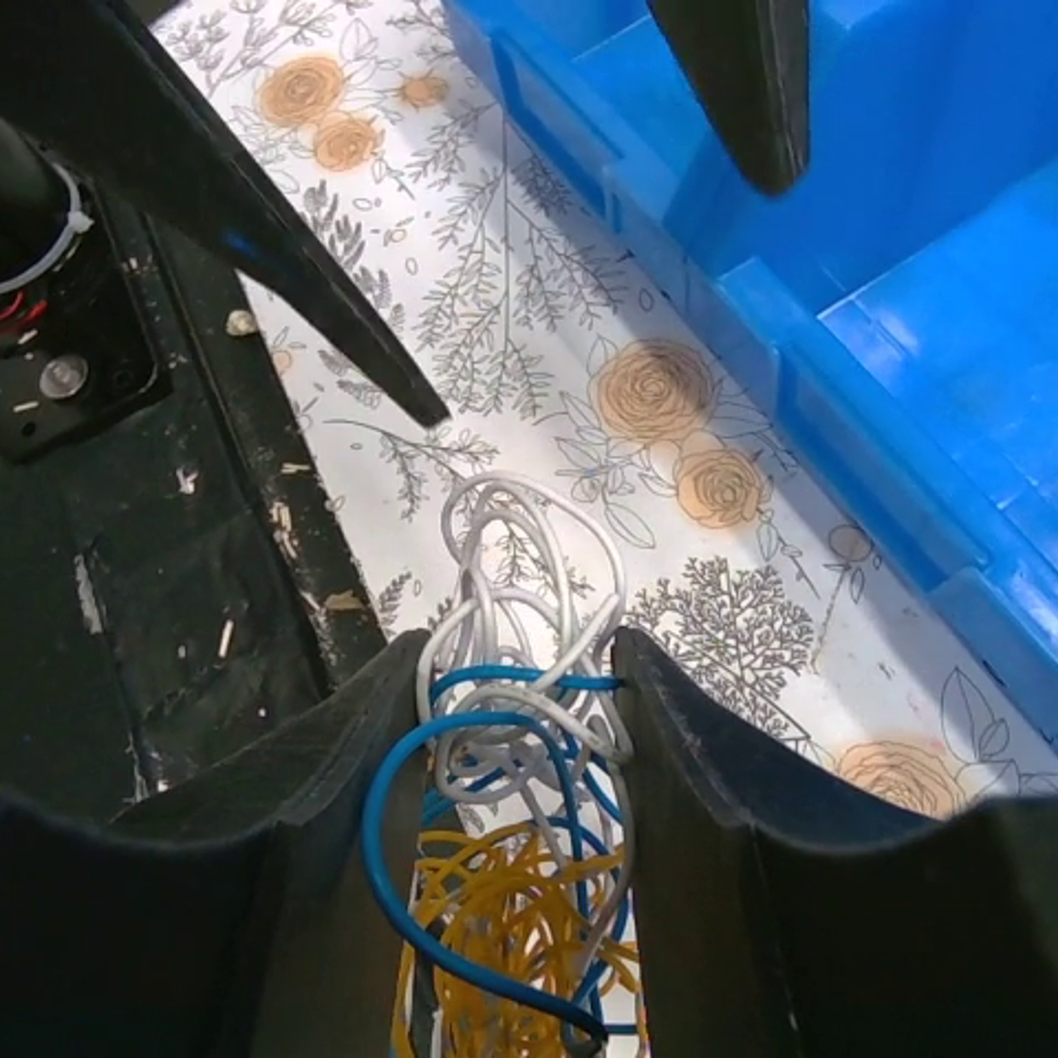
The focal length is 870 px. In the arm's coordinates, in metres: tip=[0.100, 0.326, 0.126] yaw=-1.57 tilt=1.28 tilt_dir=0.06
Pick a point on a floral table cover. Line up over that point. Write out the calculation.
Floral table cover: pixel (576, 384)
Spot straight below the gripper: (596, 754)
Gap right in the image ≈ -0.004 m
Gap up in the image ≈ 0.122 m
Image right, in the arm's axes = (cos(yaw), sin(yaw)) = (cos(-1.57), sin(-1.57)) = (0.001, -1.000)
Image up, in the arm's axes = (-sin(yaw), cos(yaw)) = (1.000, 0.001)
Move = gap right × image right + gap up × image up = -0.004 × (0.001, -1.000) + 0.122 × (1.000, 0.001) = (0.122, 0.004) m
Target = tip + move = (0.100, 0.326) + (0.122, 0.004) = (0.222, 0.330) m
Distance to move = √(0.122² + 0.004²) = 0.122 m
Already lined up (within 0.02 m)? 0.122 ≥ 0.02, so no
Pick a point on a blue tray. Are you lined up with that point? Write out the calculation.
Blue tray: pixel (977, 318)
Spot straight below the gripper: (596, 754)
Gap right in the image ≈ 0.125 m
Gap up in the image ≈ 0.131 m
Image right, in the arm's axes = (cos(yaw), sin(yaw)) = (cos(-1.57), sin(-1.57)) = (0.001, -1.000)
Image up, in the arm's axes = (-sin(yaw), cos(yaw)) = (1.000, 0.001)
Move = gap right × image right + gap up × image up = 0.125 × (0.001, -1.000) + 0.131 × (1.000, 0.001) = (0.131, -0.125) m
Target = tip + move = (0.100, 0.326) + (0.131, -0.125) = (0.231, 0.201) m
Distance to move = √(0.131² + (-0.125)²) = 0.181 m
Lined up (within 0.02 m)? 0.181 ≥ 0.02, so no
